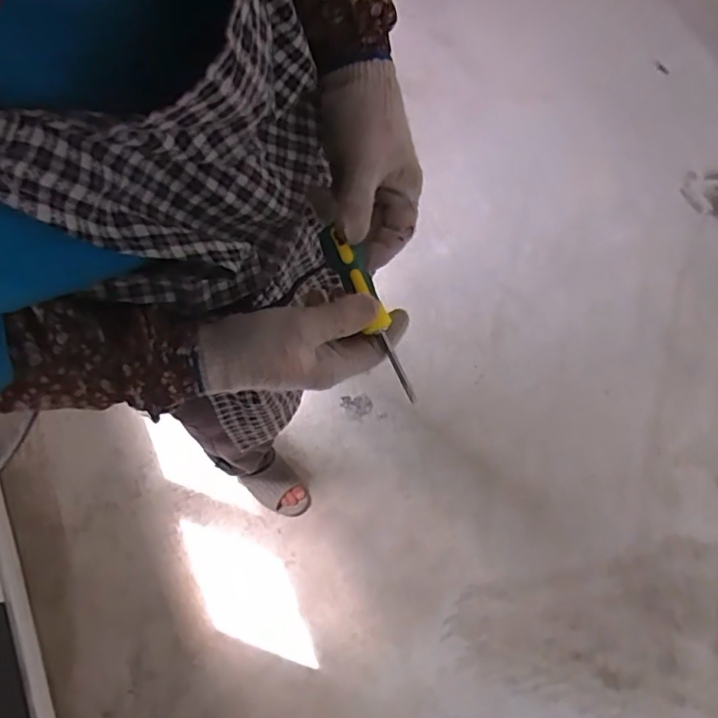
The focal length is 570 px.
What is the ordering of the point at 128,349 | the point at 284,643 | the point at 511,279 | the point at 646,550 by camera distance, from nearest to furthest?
the point at 128,349, the point at 284,643, the point at 646,550, the point at 511,279

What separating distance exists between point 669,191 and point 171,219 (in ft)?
5.38

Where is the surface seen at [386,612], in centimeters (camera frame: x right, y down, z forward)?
(5.4, 49.2, 110.1)

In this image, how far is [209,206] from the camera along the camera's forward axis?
0.37 m

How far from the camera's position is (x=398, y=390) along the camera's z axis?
4.226 ft

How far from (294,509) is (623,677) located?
0.71m

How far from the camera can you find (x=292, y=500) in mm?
1160

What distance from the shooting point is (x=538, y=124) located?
1.67 metres

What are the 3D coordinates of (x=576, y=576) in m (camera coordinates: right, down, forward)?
(0.449, 0.449, 1.167)

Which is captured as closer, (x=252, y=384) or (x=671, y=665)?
(x=252, y=384)

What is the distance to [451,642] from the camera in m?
1.09

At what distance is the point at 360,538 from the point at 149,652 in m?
0.44

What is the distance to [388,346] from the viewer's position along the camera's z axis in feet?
1.46

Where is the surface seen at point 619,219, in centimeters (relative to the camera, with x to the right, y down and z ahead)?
(71.1, -38.0, 154.4)

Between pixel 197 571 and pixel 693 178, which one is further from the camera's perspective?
pixel 693 178

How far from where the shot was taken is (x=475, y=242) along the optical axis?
153.1 centimetres

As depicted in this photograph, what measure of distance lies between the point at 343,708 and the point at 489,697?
0.27 m

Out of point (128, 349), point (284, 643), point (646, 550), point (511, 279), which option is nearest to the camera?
point (128, 349)

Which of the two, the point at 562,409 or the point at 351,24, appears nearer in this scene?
the point at 351,24

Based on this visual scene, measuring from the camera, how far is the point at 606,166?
1.63 meters

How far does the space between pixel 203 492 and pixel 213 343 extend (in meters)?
0.85

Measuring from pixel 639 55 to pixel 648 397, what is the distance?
1.12 metres

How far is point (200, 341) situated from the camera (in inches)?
16.00
